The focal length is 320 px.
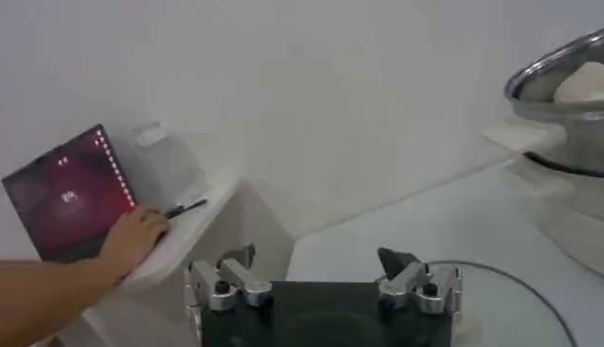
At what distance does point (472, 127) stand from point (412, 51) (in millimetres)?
202

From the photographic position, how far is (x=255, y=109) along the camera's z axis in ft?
2.30

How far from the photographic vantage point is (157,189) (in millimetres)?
805

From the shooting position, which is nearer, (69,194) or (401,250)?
(401,250)

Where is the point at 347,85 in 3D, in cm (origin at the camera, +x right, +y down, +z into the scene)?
(9.4, -18.2, 65.5)

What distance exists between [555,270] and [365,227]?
349 mm

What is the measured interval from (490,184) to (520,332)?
0.33 metres

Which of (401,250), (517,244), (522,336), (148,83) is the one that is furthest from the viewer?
(148,83)

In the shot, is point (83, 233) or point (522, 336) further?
point (83, 233)

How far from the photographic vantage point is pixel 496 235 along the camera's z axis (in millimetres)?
493

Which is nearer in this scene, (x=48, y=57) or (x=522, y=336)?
(x=522, y=336)

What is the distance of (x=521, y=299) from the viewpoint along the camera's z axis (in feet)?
1.24

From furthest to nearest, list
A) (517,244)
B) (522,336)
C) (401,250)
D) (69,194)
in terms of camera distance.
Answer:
(69,194) → (401,250) → (517,244) → (522,336)

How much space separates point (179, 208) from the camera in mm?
697

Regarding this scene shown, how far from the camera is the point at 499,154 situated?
664 mm

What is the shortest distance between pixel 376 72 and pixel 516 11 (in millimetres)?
264

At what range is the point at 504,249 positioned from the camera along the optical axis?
458 millimetres

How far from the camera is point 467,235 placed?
522 mm

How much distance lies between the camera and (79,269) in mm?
404

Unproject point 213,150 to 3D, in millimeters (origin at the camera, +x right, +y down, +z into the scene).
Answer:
(-210, -56, 749)

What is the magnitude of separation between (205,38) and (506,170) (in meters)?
0.60

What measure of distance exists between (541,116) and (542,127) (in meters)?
0.01

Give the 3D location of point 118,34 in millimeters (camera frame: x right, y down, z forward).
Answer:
(-397, -301, 678)
